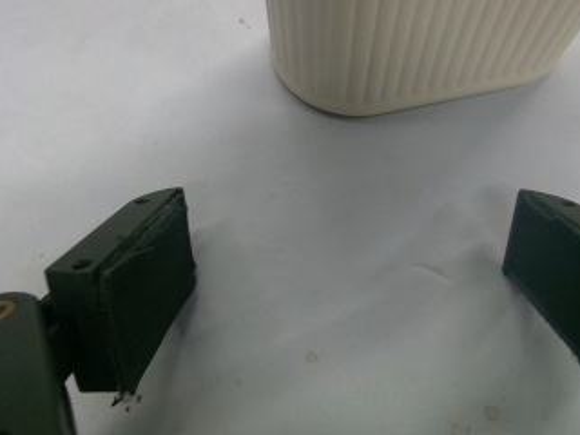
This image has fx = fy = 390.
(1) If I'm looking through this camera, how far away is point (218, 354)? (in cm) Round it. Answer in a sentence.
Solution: From the lens, point (218, 354) is about 9 cm away.
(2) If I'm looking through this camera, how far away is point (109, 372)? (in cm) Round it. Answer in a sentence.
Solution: From the lens, point (109, 372) is about 6 cm away.
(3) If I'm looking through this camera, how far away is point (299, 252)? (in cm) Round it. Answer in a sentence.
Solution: From the lens, point (299, 252) is about 10 cm away.
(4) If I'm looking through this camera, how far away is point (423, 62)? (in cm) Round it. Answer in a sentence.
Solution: From the lens, point (423, 62) is about 10 cm away.
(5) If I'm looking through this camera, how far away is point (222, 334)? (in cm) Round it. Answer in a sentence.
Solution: From the lens, point (222, 334) is about 10 cm away.
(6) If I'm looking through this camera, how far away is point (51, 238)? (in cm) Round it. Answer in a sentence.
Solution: From the lens, point (51, 238) is about 11 cm away.
